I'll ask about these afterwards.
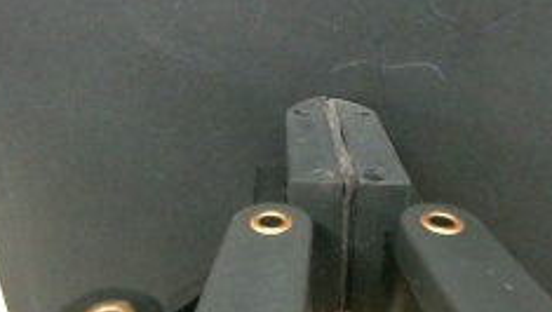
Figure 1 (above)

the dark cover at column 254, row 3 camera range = 3.9 inches
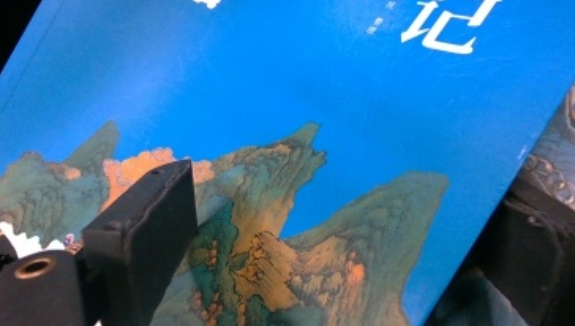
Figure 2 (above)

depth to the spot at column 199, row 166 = 4.3 inches
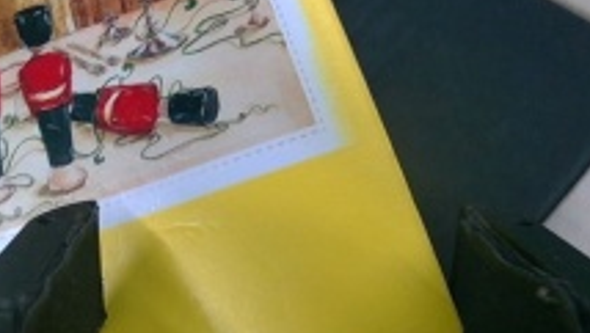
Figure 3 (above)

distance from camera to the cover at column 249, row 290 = 3.9 inches
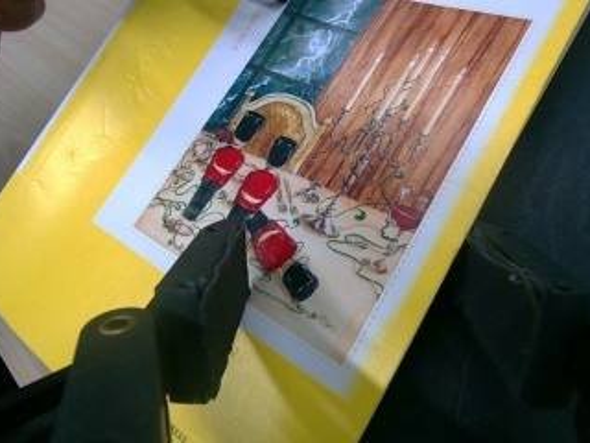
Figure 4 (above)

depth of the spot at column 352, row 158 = 4.1 inches
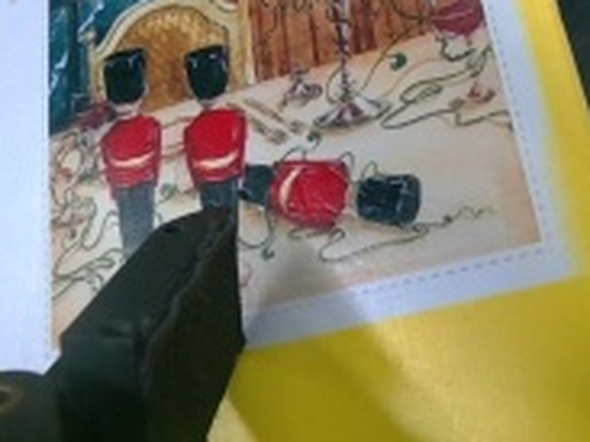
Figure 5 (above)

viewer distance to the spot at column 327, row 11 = 4.6 inches
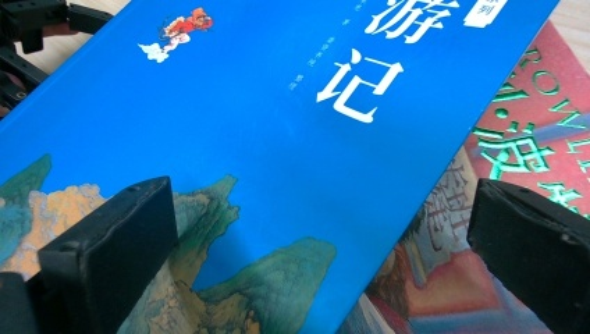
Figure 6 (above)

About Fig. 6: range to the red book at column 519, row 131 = 4.5 inches
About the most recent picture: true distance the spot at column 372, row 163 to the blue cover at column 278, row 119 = 1.4 inches
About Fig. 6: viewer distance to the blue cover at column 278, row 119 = 4.1 inches
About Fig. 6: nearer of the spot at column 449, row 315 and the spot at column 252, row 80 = the spot at column 449, row 315
